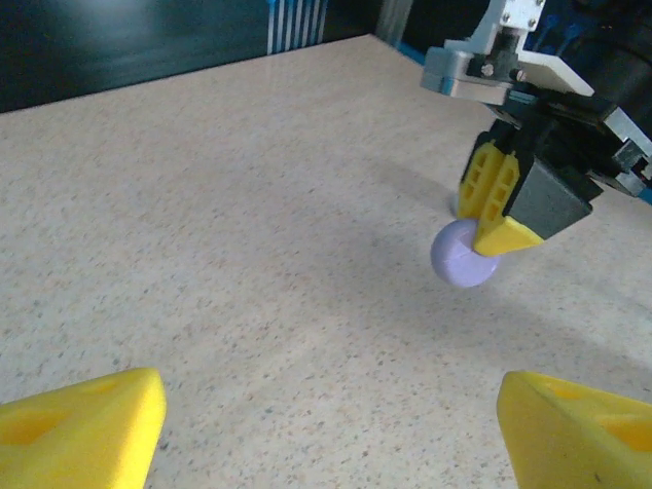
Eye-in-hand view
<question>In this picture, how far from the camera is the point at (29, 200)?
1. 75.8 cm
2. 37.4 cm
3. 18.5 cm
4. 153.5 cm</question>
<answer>2.</answer>
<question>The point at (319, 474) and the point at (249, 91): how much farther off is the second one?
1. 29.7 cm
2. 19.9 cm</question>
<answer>1.</answer>
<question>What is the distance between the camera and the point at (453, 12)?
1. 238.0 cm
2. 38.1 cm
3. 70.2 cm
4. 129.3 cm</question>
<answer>3.</answer>
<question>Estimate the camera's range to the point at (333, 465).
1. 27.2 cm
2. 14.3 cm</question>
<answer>1.</answer>
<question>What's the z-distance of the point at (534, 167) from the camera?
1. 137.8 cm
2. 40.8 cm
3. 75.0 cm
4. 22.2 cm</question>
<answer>4.</answer>
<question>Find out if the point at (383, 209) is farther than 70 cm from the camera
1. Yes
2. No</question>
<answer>2.</answer>
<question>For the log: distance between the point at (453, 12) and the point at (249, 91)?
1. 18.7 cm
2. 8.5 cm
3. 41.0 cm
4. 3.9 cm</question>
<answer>3.</answer>
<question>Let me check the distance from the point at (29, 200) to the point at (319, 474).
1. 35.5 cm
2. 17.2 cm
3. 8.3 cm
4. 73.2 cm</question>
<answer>1.</answer>
